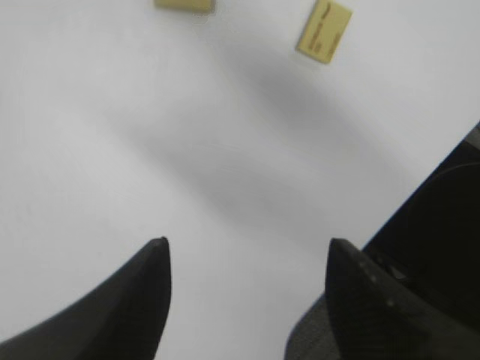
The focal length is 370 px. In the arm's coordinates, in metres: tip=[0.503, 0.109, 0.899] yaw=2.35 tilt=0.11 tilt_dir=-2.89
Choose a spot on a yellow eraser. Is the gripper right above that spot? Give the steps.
Yellow eraser: pixel (328, 19)
Spot straight below the gripper: (234, 166)
Gap right in the image ≈ 0.054 m
Gap up in the image ≈ 0.089 m
Image right, in the arm's axes = (cos(yaw), sin(yaw)) = (cos(2.35), sin(2.35)) = (-0.703, 0.711)
Image up, in the arm's axes = (-sin(yaw), cos(yaw)) = (-0.711, -0.703)
Move = gap right · image right + gap up · image up = 0.054 · (-0.703, 0.711) + 0.089 · (-0.711, -0.703) = (-0.101, -0.024) m
Target = tip + move = (0.503, 0.109) + (-0.101, -0.024) = (0.402, 0.085) m
Distance to move = √((-0.101)² + (-0.024)²) = 0.104 m
Lined up (within 0.02 m)? 0.104 ≥ 0.02, so no
